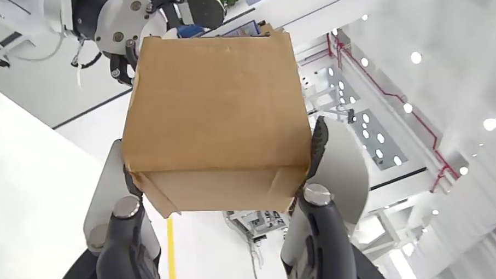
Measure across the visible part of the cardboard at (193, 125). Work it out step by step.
Physical size ≈ 7.2 cm
Edges: (124, 128), (307, 121)
Apparent size = √((307 − 124)² + (128 − 121)²) = 183 px
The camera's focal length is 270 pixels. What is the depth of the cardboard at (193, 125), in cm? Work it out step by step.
Distance = focal length × physical size ÷ apparent size = 270 × 7.2 ÷ 183 = 10.6 cm
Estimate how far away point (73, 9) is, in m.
0.27
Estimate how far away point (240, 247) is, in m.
4.10
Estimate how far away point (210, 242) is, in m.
3.13
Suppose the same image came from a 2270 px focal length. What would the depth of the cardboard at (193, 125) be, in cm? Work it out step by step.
Distance = focal length × physical size ÷ apparent size = 2270 × 7.2 ÷ 183 = 89.3 cm
